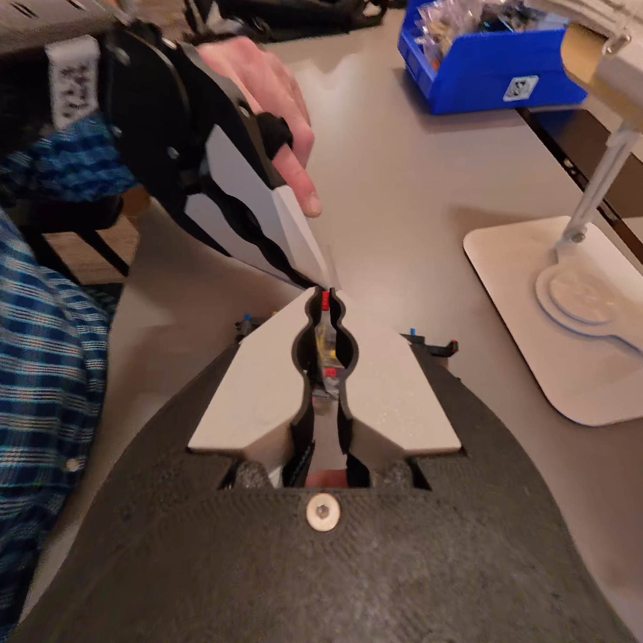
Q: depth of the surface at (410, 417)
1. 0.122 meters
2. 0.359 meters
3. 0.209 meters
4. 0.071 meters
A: 4
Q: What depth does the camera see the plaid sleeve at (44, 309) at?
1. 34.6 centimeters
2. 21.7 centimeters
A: 2
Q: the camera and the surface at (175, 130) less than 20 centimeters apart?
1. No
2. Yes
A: 2
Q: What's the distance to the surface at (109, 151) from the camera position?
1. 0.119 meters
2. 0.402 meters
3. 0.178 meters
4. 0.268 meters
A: 4
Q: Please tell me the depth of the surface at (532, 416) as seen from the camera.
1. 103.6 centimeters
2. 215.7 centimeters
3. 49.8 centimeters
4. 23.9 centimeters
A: 4
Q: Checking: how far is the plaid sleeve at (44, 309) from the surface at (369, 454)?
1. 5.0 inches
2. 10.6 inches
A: 2
